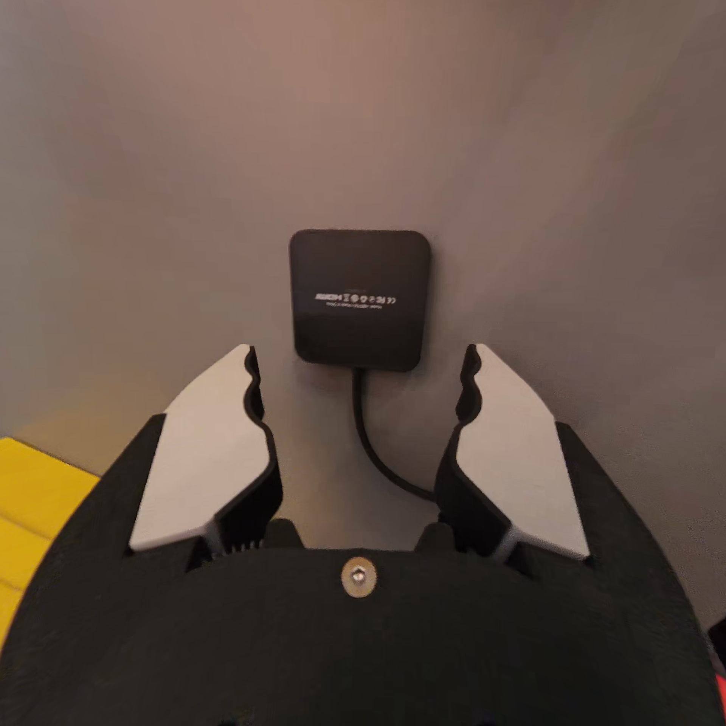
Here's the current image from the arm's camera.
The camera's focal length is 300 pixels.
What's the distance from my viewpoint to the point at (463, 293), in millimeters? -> 136mm
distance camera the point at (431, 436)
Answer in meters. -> 0.164m
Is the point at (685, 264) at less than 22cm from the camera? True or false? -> True
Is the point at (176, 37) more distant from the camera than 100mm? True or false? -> True
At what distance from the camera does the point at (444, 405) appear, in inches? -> 6.2in
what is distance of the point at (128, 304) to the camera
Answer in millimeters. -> 179mm
